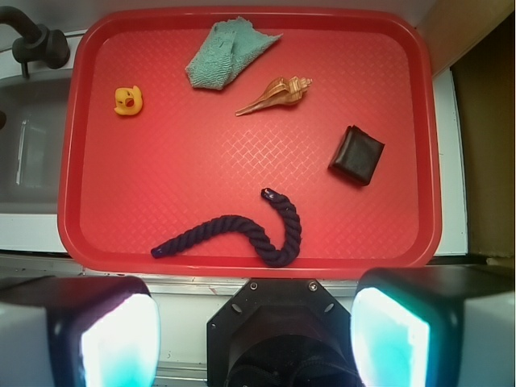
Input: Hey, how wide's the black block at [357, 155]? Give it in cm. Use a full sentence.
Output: Width-wise, the black block at [357, 155] comes in at 4.4 centimeters.
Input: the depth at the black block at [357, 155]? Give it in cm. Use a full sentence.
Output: The black block at [357, 155] sits 27.5 centimeters from the camera.
